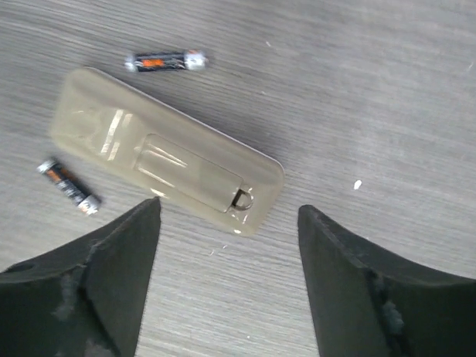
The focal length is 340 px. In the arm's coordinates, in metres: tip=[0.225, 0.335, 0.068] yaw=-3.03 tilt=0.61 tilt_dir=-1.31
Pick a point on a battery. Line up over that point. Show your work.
Battery: at (62, 178)
Going straight down, the gripper lands at: (235, 186)
Offset right in the picture ≈ -0.107 m
Offset up in the picture ≈ -0.003 m
Picture right, in the arm's axes = (cos(yaw), sin(yaw)) = (cos(-3.03), sin(-3.03)) = (-0.994, -0.111)
Picture up, in the arm's axes = (-sin(yaw), cos(yaw)) = (0.111, -0.994)
Move = offset right * picture right + offset up * picture up = -0.107 * (-0.994, -0.111) + (-0.003) * (0.111, -0.994) = (0.106, 0.015) m
Target = tip + move = (0.225, 0.335) + (0.106, 0.015) = (0.331, 0.350) m
Distance to move = sqrt(0.106^2 + 0.015^2) = 0.107 m
Lined up to begin with (within 0.02 m)? 0.107 >= 0.02, so no
